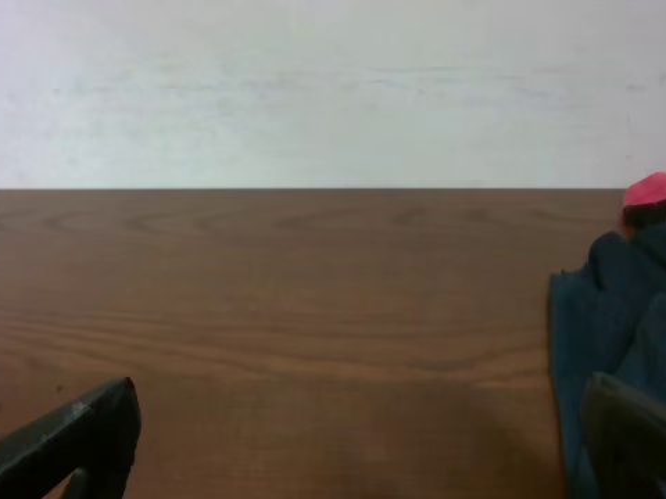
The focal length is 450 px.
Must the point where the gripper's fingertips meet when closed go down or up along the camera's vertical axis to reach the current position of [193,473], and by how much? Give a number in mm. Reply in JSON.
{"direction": "down", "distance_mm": 98}

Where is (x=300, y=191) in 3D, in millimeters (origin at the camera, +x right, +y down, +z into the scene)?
(-43, -78, 613)

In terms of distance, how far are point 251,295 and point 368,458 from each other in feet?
0.644

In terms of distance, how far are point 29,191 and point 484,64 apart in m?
0.649

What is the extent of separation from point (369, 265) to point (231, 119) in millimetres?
282

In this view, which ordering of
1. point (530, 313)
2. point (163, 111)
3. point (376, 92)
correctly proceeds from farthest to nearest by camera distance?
point (163, 111), point (376, 92), point (530, 313)

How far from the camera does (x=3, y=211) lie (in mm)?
617

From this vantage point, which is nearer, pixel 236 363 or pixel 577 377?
pixel 577 377

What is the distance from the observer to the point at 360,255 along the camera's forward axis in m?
0.467

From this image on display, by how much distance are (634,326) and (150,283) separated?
0.424 metres

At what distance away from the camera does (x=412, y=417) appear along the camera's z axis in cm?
29.1

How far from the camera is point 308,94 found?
0.553 meters

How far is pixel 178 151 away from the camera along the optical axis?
2.032 feet

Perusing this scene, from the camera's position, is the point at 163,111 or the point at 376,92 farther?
the point at 163,111

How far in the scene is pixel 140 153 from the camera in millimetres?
628

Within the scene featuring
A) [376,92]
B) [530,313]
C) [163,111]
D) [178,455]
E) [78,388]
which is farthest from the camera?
[163,111]

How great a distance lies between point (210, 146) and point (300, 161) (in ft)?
0.401

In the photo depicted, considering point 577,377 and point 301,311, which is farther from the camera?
point 301,311

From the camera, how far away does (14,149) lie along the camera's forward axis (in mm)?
658

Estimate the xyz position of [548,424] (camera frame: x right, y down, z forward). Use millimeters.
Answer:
(137, 111, 278)

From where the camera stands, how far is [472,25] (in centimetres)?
49.3

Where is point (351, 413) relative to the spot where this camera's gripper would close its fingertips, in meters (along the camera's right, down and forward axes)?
(0.008, 0.074, 0.202)

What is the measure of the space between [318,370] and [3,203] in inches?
22.36

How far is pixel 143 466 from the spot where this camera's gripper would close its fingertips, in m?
0.237

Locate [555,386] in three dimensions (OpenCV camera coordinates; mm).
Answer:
(152, 93, 299)

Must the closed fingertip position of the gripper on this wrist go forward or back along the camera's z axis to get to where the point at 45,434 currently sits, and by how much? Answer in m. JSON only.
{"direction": "back", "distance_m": 0.022}

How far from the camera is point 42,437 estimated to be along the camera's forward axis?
0.072 metres
